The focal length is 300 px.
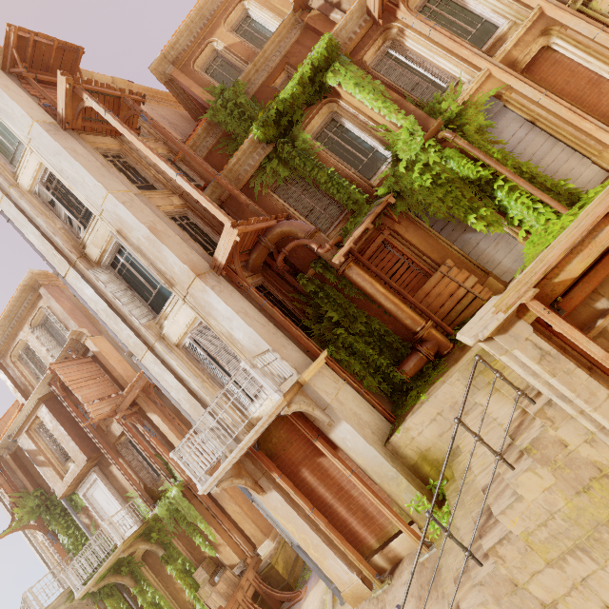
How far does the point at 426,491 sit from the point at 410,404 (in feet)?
6.04

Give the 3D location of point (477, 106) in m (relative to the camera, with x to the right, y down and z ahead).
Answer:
(5.21, -5.99, 9.19)

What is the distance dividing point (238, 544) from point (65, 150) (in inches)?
622

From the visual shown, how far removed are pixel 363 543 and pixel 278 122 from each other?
12425 millimetres

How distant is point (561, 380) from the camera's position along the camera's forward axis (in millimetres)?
3842

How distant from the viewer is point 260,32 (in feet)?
45.5

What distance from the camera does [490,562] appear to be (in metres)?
4.39

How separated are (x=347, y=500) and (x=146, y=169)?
1281cm

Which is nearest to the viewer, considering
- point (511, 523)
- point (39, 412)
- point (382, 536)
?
point (511, 523)

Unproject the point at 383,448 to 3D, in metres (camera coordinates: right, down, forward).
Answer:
(1.81, 3.29, 6.95)

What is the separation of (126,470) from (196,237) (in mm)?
11490

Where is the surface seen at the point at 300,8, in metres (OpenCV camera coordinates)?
(-0.18, -12.34, 12.68)

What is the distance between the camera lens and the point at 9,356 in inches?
628

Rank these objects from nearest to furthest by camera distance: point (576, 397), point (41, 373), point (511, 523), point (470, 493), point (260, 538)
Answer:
1. point (576, 397)
2. point (511, 523)
3. point (470, 493)
4. point (260, 538)
5. point (41, 373)

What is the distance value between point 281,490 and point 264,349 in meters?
3.63

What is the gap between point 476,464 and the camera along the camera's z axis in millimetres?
5449

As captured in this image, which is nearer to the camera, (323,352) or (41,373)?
(323,352)

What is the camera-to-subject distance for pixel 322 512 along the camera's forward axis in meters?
7.81

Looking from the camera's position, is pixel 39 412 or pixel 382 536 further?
pixel 39 412

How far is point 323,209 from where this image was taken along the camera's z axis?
33.8 ft

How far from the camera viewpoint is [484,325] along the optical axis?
4.12 metres

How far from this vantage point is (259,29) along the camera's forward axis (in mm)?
13875

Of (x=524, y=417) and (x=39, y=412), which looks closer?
(x=524, y=417)
